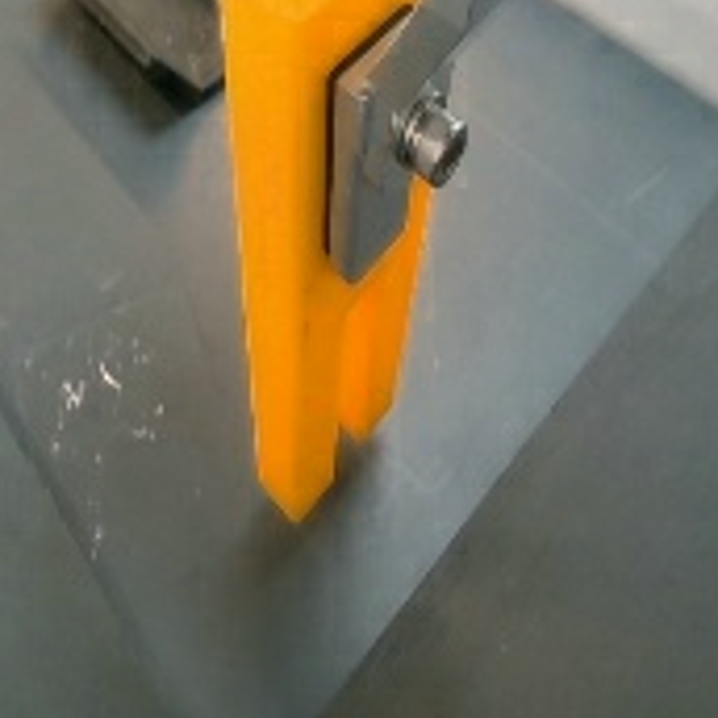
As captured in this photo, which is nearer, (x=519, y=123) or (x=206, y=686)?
(x=206, y=686)

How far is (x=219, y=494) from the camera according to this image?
0.24 m

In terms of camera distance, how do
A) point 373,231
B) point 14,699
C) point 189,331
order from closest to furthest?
point 373,231, point 14,699, point 189,331

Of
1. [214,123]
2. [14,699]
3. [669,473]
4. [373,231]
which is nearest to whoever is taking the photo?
[373,231]

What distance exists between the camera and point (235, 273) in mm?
287

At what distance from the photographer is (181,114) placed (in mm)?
327

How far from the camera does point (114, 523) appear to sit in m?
0.23

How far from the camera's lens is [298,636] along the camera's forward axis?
22.5cm

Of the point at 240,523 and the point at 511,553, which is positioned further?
the point at 240,523

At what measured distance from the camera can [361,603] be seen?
23.2 cm

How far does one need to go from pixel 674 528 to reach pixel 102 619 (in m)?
0.17

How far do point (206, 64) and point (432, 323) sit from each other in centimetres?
16.1

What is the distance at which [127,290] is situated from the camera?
27.7 cm

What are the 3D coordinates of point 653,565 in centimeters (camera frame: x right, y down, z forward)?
(7.7, 4.1, 18.2)

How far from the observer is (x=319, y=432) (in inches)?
8.05

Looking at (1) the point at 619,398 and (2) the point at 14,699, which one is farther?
(1) the point at 619,398

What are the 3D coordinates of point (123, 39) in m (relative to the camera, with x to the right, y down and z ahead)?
(-0.112, -0.115, 0.296)

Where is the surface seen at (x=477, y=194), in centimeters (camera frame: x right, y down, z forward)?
(5.7, -6.0, 31.9)

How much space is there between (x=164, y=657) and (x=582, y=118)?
0.28 meters

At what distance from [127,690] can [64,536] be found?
0.05 meters

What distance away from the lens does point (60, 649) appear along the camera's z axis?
0.19m

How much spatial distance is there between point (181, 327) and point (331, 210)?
15.2 centimetres

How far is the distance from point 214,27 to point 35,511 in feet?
0.73
